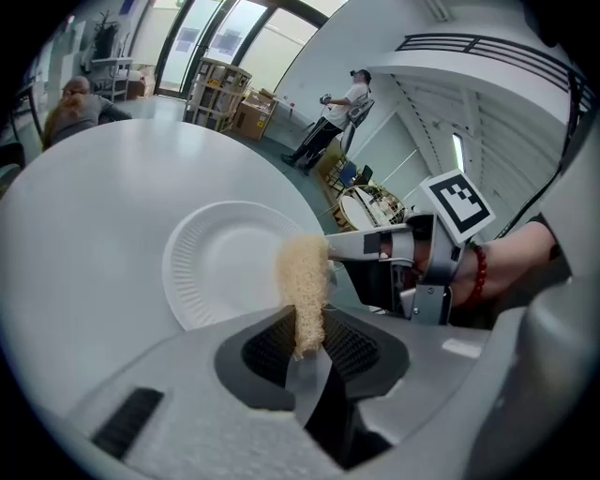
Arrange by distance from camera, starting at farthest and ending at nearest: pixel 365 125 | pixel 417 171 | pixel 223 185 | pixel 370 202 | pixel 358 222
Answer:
pixel 417 171 > pixel 365 125 > pixel 370 202 > pixel 358 222 > pixel 223 185

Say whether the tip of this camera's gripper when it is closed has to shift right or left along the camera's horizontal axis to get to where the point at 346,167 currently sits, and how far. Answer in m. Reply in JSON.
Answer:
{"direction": "right", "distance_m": 0.924}

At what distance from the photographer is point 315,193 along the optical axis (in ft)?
7.71

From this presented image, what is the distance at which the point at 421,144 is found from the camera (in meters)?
3.46

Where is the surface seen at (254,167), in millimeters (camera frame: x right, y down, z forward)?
(-102, -137, 252)

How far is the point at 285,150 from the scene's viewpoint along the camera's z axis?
2.60m

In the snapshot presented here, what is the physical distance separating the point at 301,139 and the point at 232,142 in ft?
10.18

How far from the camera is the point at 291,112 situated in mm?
2157

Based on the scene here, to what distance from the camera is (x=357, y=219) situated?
1075 mm

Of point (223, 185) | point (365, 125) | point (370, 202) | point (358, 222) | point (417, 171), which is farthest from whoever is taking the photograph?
point (417, 171)

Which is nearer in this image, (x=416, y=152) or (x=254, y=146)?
(x=254, y=146)

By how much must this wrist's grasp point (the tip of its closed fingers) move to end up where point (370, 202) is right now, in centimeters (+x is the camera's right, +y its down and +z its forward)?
(72.3, -44.5, 139.9)

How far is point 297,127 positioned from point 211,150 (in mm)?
3065

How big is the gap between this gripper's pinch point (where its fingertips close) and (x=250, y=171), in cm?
24.9

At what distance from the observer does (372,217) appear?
1.37 meters

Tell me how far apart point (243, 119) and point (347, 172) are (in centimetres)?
240.9

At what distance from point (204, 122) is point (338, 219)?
2389mm

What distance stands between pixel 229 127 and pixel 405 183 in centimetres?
602.2

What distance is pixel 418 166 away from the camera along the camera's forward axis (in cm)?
422.7

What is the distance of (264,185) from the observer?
0.798 ft

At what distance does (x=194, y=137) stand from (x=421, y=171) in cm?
682.0

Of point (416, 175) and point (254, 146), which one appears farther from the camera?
point (416, 175)

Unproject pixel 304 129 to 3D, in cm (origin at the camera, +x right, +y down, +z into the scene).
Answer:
(-4.9, -223.7, 252.6)

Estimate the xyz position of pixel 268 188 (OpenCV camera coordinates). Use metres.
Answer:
(-0.069, -0.088, 0.244)

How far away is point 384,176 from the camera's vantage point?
4.41m

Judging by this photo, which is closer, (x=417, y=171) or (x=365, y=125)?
(x=365, y=125)
